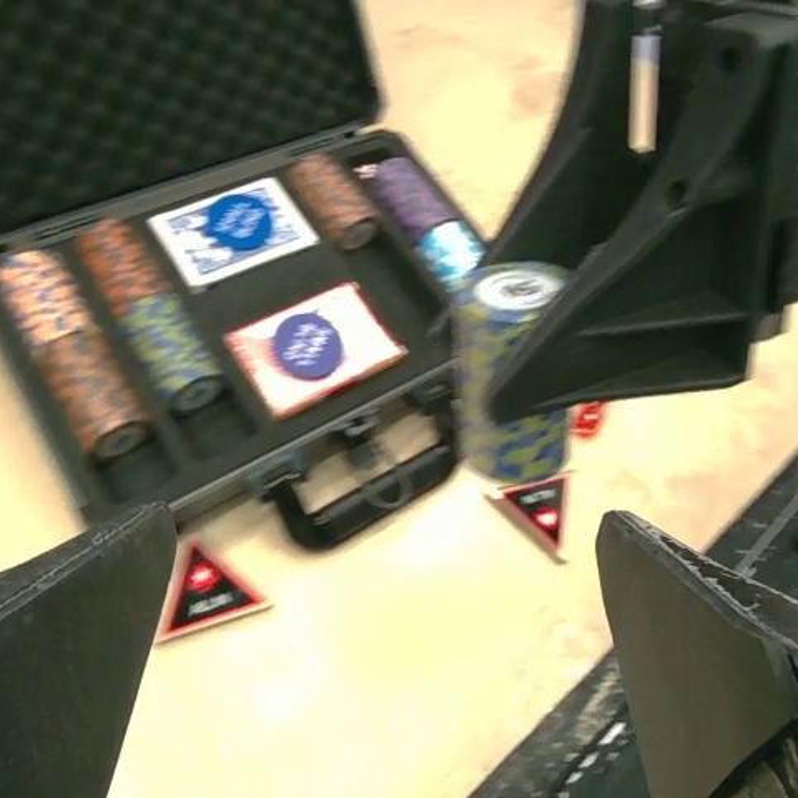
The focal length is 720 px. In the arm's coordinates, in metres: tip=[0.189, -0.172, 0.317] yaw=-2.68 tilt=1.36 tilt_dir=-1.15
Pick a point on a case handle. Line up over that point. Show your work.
Case handle: at (320, 531)
Spot straight below the gripper: (308, 703)
Error right in the picture ≈ -0.002 m
Error up in the picture ≈ 0.098 m
Picture right, in the arm's axes = (cos(yaw), sin(yaw)) = (cos(-2.68), sin(-2.68)) = (-0.895, -0.445)
Picture up, in the arm's axes = (-sin(yaw), cos(yaw)) = (0.445, -0.895)
Move = error right · picture right + error up · picture up = -0.002 · (-0.895, -0.445) + 0.098 · (0.445, -0.895) = (0.045, -0.087) m
Goal = tip + move = (0.189, -0.172) + (0.045, -0.087) = (0.234, -0.259) m
Length of the move = √(0.045² + (-0.087)²) = 0.098 m
Lined up before moving (within 0.02 m)? 0.098 ≥ 0.02, so no
